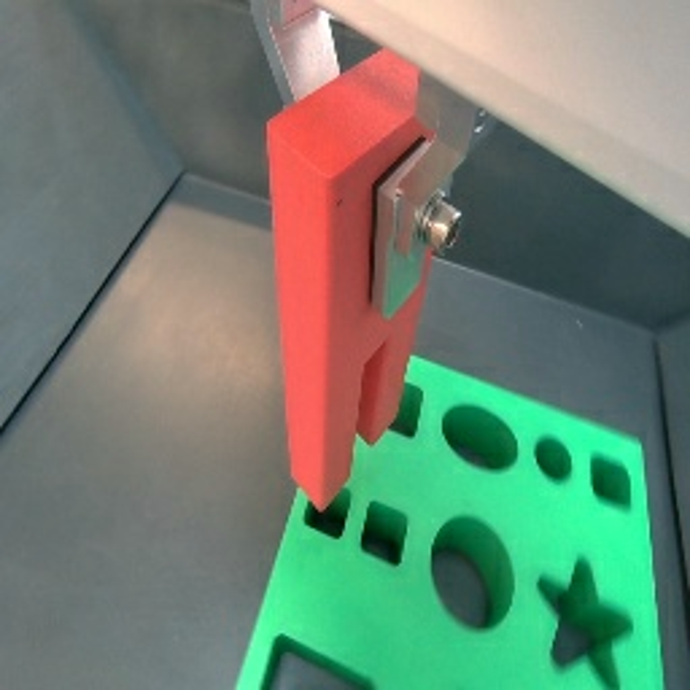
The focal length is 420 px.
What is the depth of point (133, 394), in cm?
37.0
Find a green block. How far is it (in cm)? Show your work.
Pixel: (491, 537)
Edge pixels: (289, 524), (648, 524)
Size in the image = 648 − 289 = 359 px
Actual size ≈ 24.0 cm
Depth = focal length × actual size ÷ size in the image = 420 × 24.0 ÷ 359 = 28.1 cm
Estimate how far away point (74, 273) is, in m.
0.406
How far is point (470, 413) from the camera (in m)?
0.324
